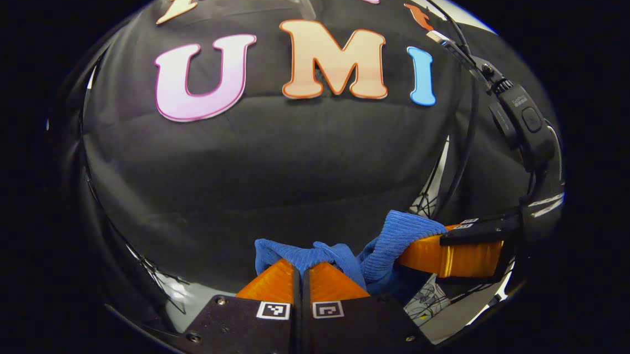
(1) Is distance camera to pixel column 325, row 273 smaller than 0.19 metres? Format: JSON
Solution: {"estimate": true}
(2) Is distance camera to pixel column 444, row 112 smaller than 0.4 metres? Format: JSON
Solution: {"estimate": false}
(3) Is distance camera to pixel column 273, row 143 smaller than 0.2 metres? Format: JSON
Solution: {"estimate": false}
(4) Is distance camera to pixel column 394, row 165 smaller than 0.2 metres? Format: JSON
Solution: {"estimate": false}
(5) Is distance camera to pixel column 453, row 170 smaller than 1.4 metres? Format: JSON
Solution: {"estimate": true}
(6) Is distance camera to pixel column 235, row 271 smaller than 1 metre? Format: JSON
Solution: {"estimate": true}
